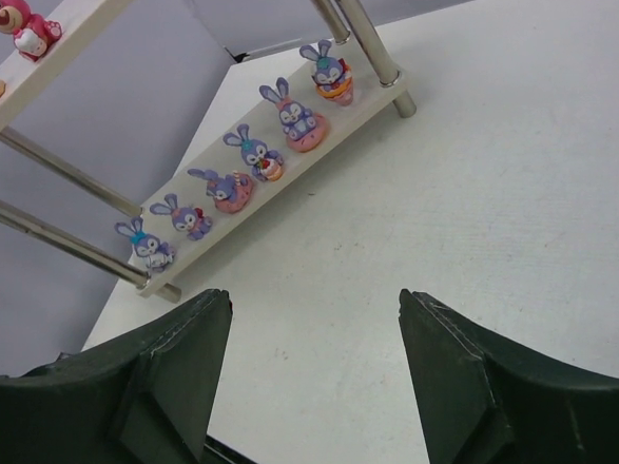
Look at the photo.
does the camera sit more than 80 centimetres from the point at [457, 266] no
